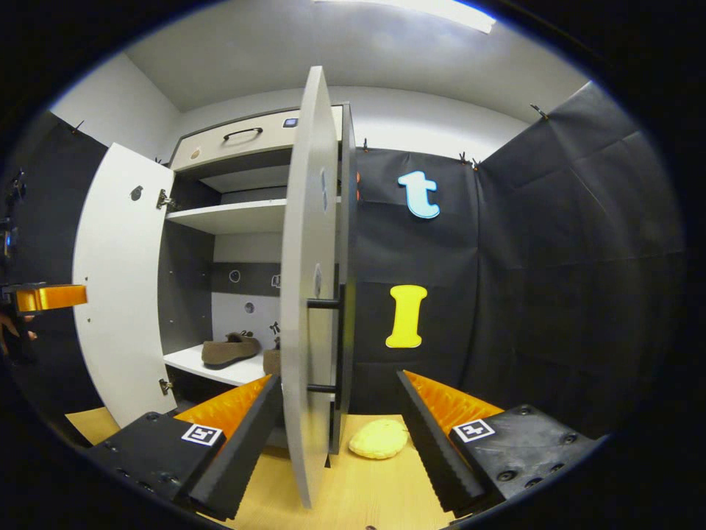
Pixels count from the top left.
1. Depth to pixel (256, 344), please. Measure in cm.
66.4cm
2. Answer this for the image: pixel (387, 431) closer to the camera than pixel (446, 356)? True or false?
true
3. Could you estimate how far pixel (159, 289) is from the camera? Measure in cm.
47.8cm
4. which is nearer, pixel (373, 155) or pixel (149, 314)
pixel (149, 314)
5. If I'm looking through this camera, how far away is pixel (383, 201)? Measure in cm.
100.8cm
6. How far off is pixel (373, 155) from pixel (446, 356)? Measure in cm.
113.0cm
